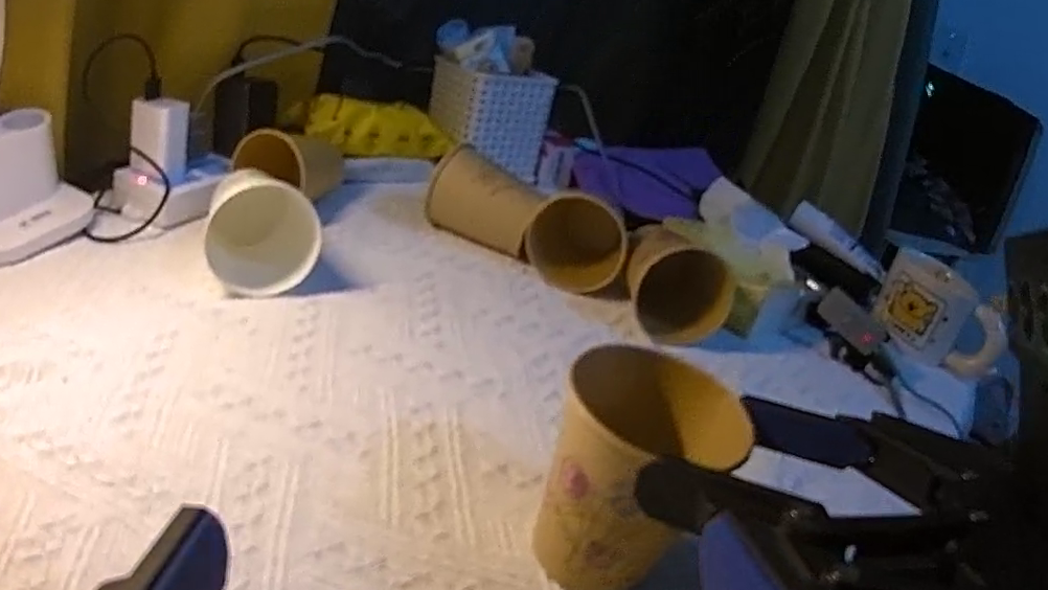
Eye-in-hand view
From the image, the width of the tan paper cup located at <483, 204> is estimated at 6 cm.
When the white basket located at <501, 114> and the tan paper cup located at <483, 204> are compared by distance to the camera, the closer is the tan paper cup.
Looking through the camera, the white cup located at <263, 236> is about 37 cm away.
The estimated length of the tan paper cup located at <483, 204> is 8 cm.
